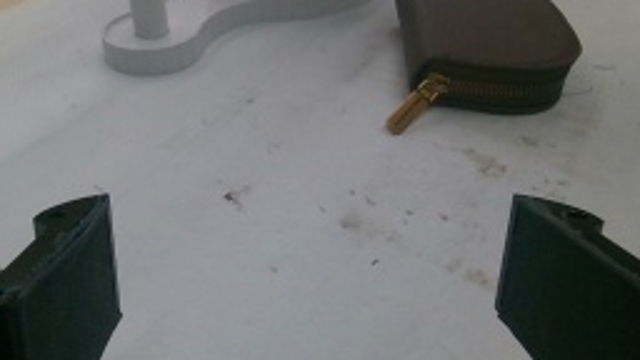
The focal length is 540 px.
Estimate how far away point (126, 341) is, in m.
0.18
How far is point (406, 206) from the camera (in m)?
0.23
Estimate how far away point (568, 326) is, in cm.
8.7
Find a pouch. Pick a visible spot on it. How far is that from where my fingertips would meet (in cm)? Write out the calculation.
Where the fingertips would meet: pixel (306, 258), depth ≈ 11.4 cm
Pouch: pixel (491, 38), depth ≈ 27.8 cm
Ahead = object depth - fingertip depth = 27.8 - 11.4 = 16.4 cm
Right of the fingertips ≈ 10.9 cm
Down from the fingertips ≈ -10.2 cm
Distance = sqrt(ahead^2 + right^2 + down^2) = sqrt(16.4^2 + 10.9^2 + (-10.2)^2) = 22.2 cm
